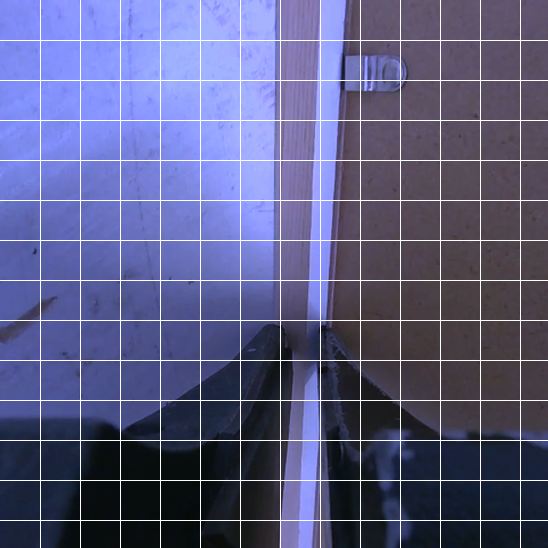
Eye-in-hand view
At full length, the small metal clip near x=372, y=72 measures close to 0.7 in.
